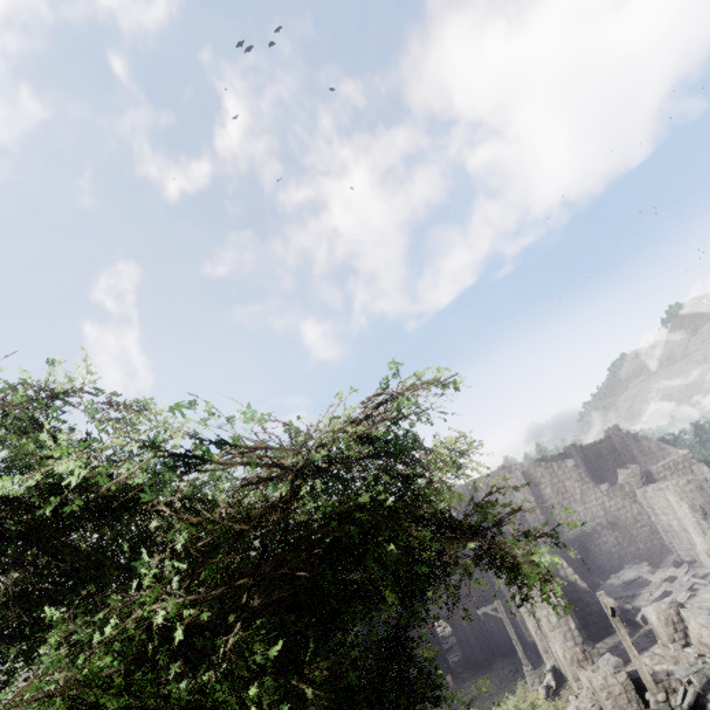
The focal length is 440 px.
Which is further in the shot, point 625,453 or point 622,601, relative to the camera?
point 625,453

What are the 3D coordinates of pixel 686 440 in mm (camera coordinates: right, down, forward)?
(45519, 12252, 60348)

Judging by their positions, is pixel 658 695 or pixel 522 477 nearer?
pixel 658 695

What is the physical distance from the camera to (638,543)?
35.7 m

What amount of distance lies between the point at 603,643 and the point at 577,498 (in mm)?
14538

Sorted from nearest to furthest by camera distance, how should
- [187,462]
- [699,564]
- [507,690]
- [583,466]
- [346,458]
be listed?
[187,462], [346,458], [507,690], [699,564], [583,466]

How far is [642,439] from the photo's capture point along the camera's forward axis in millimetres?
42824

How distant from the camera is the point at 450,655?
40476mm

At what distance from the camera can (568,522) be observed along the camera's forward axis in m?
5.09

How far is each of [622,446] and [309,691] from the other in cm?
5237

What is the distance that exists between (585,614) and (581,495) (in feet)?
43.9

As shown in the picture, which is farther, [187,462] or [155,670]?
[155,670]

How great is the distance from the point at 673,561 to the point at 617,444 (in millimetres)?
16624

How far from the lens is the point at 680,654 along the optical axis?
1998cm

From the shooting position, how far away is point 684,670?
55.7 ft

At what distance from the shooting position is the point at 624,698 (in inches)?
646

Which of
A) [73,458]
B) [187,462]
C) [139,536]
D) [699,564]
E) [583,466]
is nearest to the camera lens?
[73,458]

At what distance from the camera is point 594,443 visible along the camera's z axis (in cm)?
4798

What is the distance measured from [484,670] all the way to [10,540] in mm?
37474

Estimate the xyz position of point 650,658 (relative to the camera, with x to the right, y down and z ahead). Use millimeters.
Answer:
(14483, 15045, 20709)

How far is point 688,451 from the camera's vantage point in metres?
37.8

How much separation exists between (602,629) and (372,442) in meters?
30.4

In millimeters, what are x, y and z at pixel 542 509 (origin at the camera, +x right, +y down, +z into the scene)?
(16302, 13742, 37674)
